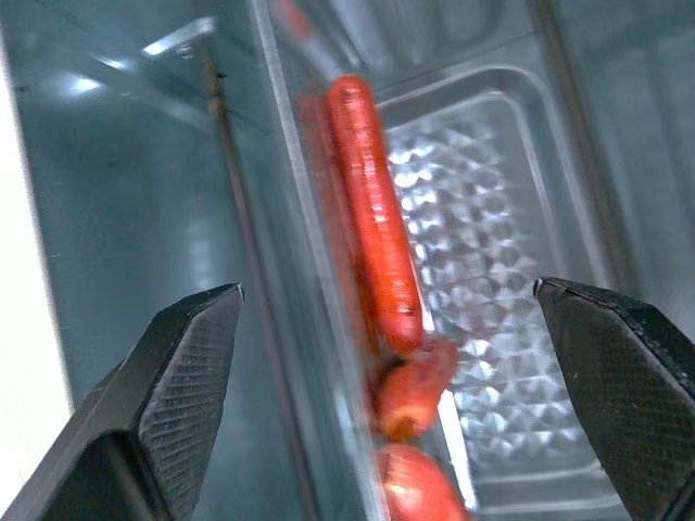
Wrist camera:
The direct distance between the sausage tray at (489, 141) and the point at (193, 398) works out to 0.215 metres.
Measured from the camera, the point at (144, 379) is 0.061 metres away.
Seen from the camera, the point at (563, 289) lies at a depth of 0.089 metres.
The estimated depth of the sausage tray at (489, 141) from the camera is 0.235 metres.
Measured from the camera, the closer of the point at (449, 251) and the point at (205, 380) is the point at (205, 380).
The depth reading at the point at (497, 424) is 0.230 metres.
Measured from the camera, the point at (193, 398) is 0.070 metres away.
